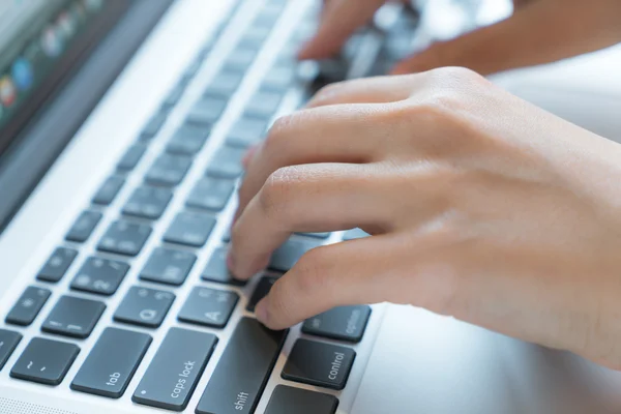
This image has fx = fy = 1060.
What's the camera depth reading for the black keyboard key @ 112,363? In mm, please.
Its depth is about 329 millimetres.

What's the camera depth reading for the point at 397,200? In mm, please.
Its depth is about 316 millimetres.

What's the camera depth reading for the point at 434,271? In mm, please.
Its depth is about 310 millimetres.

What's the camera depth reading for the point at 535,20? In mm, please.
Its depth is about 408 millimetres.

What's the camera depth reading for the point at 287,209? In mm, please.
Its depth is about 327 millimetres.

